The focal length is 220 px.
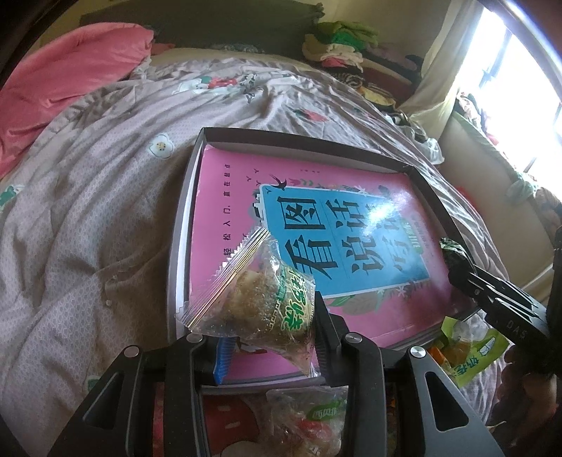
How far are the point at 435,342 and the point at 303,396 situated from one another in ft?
0.365

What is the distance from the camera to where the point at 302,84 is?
545 mm

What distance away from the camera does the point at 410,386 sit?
1.87 inches

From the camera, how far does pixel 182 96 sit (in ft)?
0.942

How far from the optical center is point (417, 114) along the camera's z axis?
1.155m

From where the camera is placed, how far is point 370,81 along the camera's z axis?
1171 mm

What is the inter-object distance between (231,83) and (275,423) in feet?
1.795

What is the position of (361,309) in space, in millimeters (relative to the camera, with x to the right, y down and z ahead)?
(64, 51, 149)

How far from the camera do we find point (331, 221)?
193 mm

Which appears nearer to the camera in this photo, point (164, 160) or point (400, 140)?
point (164, 160)

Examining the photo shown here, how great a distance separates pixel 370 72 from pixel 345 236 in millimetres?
1664

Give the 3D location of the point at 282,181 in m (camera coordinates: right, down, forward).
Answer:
(0.006, -0.059, 0.211)

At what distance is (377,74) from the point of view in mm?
1127

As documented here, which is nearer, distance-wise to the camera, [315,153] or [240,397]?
[240,397]

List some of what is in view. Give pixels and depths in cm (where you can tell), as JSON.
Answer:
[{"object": "bed quilt", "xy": [88, 211]}, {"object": "pink book", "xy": [225, 182], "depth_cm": 18.9}]

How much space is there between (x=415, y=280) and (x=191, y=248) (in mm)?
198

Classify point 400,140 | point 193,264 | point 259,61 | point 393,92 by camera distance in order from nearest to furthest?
point 193,264 → point 400,140 → point 259,61 → point 393,92

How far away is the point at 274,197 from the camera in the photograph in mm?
195
